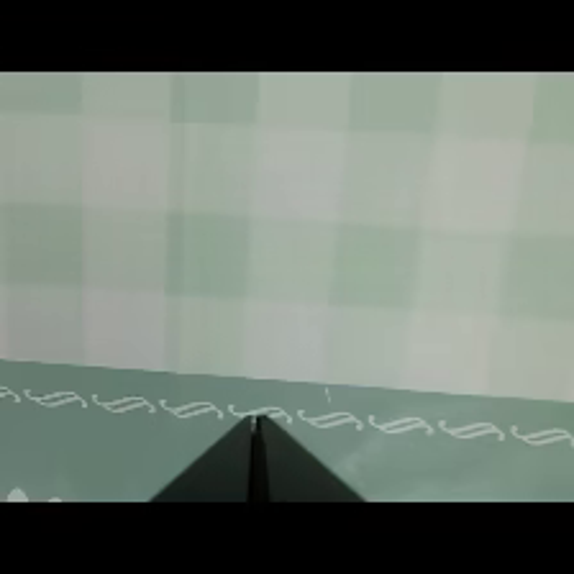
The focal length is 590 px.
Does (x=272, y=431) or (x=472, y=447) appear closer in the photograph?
(x=272, y=431)

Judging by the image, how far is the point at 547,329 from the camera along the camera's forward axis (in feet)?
0.95

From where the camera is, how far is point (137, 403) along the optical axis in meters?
0.31

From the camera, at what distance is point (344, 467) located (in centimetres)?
31.1

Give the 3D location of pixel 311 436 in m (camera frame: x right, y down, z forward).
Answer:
(0.033, 0.062, 0.308)

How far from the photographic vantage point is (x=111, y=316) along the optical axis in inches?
11.68

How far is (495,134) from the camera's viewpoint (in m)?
0.27

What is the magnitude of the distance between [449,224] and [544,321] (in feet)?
0.23

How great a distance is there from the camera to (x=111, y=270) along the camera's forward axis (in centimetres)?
29.1

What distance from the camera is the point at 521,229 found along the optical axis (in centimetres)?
27.9

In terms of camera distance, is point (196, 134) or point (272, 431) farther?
point (196, 134)

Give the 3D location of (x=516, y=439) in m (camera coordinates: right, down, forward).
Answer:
(0.138, 0.062, 0.304)

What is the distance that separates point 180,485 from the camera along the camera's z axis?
13.8 centimetres

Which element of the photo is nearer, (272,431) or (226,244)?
(272,431)

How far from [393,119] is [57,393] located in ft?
0.71

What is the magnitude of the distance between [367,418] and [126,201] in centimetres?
16.3

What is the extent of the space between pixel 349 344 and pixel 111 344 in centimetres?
12.1

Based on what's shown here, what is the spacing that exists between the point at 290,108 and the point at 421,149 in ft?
0.21

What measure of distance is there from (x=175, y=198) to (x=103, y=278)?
5.4 centimetres

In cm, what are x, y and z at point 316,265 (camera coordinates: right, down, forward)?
(3.3, -2.6, 28.6)

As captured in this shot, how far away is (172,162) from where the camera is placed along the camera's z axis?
276mm
